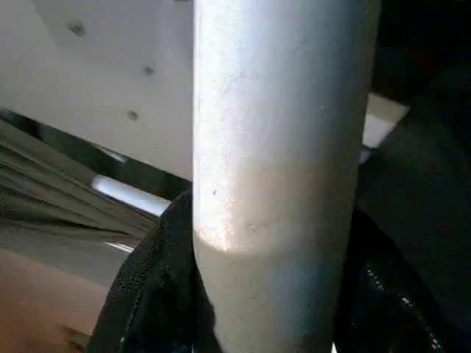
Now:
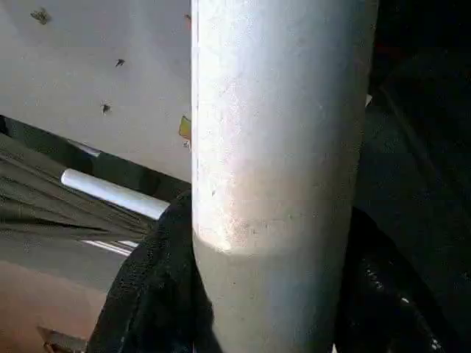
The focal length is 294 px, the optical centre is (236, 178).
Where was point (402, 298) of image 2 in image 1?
on the gripper
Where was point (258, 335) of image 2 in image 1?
moved
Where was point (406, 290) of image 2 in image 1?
on the gripper
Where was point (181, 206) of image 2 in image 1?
on the gripper
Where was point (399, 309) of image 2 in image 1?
on the gripper
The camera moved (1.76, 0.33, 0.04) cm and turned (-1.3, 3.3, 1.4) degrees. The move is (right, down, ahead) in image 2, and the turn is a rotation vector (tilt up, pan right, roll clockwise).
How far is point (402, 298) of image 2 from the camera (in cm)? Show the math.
In image 1: it moves with the camera, so can't triangulate
Estimated depth ~ 6.2 cm
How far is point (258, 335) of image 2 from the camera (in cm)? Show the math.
In image 1: it moved, so can't triangulate
Estimated depth ~ 7.1 cm
